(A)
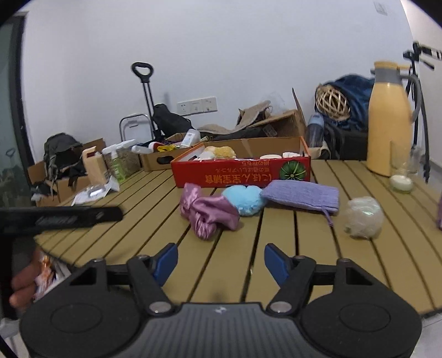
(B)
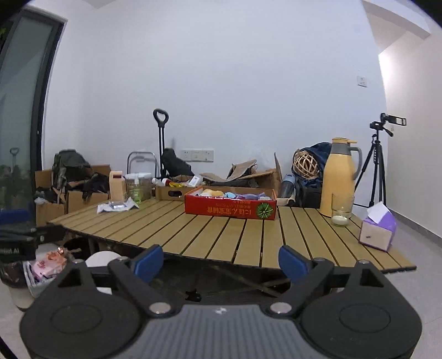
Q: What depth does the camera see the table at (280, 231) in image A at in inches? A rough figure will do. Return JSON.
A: {"result_in": 12}
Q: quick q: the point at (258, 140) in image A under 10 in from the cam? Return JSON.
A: {"result": false}
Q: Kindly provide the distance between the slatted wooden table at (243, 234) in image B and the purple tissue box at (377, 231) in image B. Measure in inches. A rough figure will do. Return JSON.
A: {"result_in": 15}
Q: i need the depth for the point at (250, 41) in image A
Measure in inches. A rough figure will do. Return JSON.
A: {"result_in": 35}
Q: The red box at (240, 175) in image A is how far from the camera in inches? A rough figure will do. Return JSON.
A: {"result_in": 17}
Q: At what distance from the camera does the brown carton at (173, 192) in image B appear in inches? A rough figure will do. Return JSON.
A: {"result_in": 37}
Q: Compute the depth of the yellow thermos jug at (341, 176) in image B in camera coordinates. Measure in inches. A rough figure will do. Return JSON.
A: {"result_in": 26}
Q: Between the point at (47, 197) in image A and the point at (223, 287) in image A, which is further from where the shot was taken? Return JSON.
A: {"result": "point at (47, 197) in image A"}
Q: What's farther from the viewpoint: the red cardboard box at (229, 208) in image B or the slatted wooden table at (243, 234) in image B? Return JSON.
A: {"result": "red cardboard box"}
